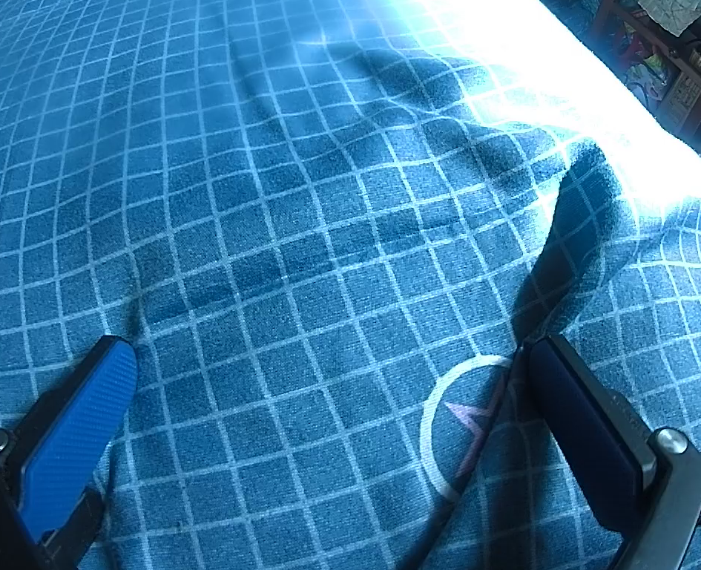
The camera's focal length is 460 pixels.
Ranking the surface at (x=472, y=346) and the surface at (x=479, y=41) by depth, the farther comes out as the surface at (x=479, y=41).
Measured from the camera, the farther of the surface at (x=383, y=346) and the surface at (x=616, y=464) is the surface at (x=383, y=346).
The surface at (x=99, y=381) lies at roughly 8.7 cm from the camera.
